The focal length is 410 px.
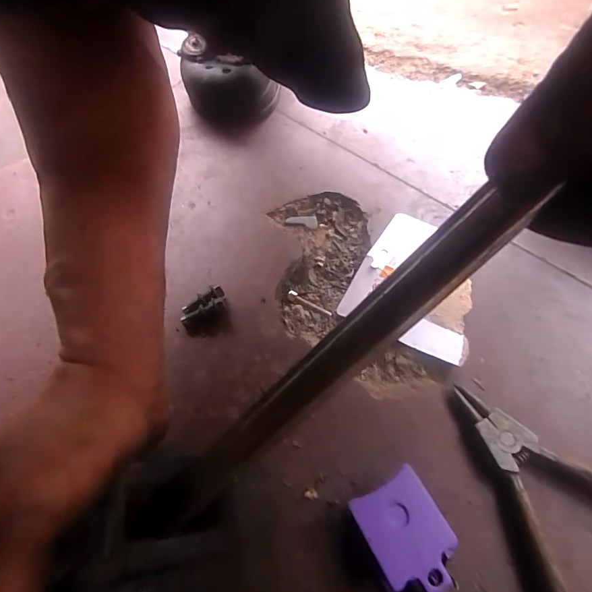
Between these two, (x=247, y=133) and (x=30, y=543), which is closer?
(x=30, y=543)

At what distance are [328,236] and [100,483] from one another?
24.5cm

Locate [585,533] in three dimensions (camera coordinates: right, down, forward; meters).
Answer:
(0.147, 0.120, 0.214)

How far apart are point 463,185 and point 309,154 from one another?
14.6 cm

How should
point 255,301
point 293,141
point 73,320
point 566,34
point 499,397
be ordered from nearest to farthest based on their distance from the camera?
1. point 73,320
2. point 499,397
3. point 255,301
4. point 293,141
5. point 566,34

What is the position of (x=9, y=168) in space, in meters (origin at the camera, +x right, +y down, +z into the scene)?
(-0.273, -0.123, 0.381)

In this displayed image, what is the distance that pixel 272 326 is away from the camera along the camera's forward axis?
0.942 feet

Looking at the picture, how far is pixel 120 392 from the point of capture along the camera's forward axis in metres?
0.172

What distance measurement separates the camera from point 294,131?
410 millimetres

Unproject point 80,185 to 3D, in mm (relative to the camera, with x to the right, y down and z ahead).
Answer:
(-106, -55, 197)

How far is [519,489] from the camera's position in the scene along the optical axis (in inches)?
8.66

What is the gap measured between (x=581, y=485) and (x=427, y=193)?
0.239 metres

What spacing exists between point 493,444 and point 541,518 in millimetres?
41

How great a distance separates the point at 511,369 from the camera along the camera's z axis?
0.263m

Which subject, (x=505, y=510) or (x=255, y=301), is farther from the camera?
(x=255, y=301)

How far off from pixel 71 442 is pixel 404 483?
0.155m

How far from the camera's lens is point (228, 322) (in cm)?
29.1

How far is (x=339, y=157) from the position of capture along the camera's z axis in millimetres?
385

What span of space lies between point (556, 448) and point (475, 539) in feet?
0.220

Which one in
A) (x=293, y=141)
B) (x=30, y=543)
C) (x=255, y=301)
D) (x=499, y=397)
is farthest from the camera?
(x=293, y=141)

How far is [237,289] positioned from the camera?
11.97 inches

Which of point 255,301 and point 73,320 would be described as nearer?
point 73,320

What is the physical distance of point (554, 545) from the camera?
0.704 feet
